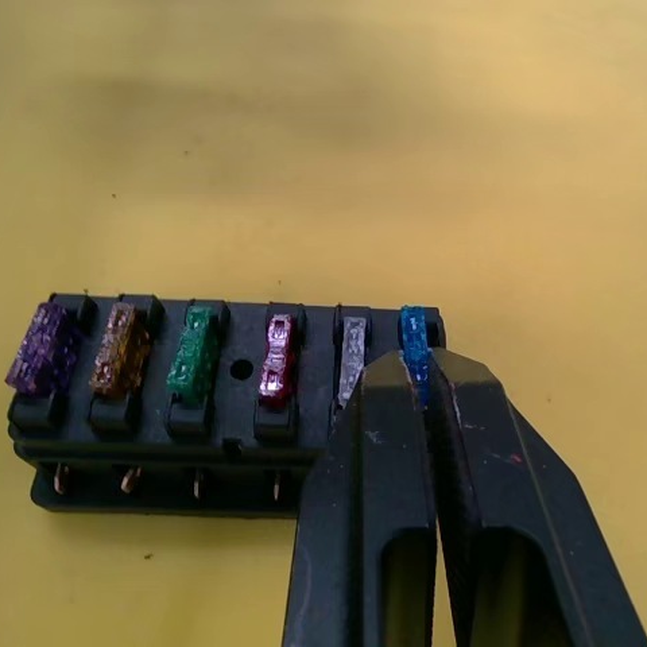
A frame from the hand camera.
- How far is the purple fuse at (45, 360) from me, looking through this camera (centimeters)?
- approx. 11.0 cm
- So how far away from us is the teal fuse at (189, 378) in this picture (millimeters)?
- approx. 106 mm
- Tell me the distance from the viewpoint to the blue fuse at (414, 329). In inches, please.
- approx. 4.5 in
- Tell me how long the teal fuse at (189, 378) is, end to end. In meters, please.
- approx. 0.021 m
